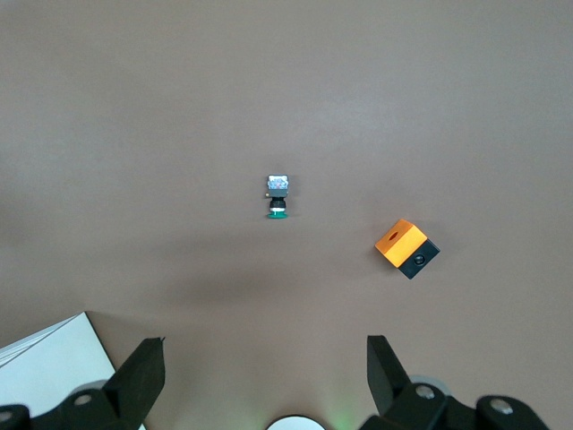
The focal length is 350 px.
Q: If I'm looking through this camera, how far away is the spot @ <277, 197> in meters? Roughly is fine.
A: 0.63 meters
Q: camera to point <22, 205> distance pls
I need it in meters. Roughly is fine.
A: 0.66 meters
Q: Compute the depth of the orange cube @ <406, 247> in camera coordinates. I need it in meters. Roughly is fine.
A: 0.58 meters
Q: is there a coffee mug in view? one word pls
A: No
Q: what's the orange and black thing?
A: It's a small block-shaped part with an orange body and a black end that has a round feature on it.
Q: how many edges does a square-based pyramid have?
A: 8 edges
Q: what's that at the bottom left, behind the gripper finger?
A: It's a flat white object with a straight-edged corner, partly cut off by the frame.
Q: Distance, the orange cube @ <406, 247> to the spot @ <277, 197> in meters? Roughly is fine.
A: 0.24 meters
